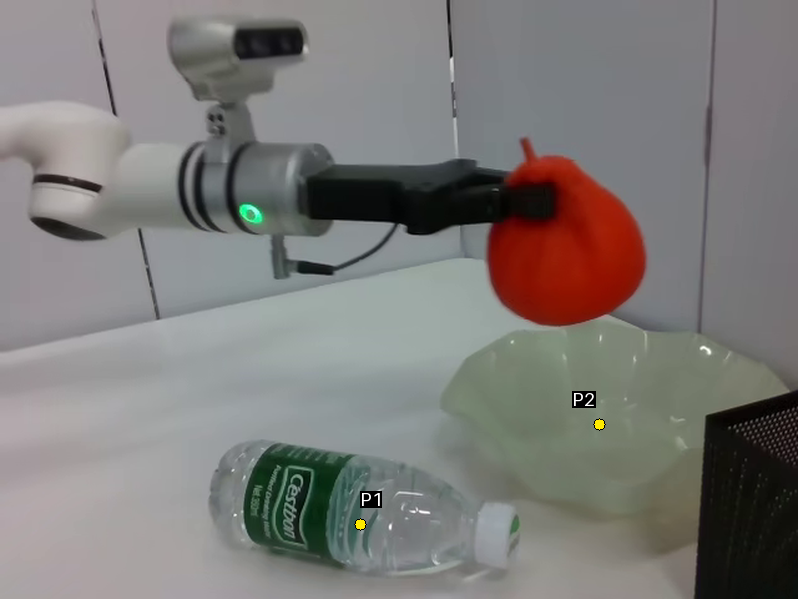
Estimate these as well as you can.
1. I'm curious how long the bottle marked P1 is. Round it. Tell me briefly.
It's 7 in long.
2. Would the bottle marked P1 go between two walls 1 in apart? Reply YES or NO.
NO
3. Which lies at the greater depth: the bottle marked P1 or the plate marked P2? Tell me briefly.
It would be the plate.
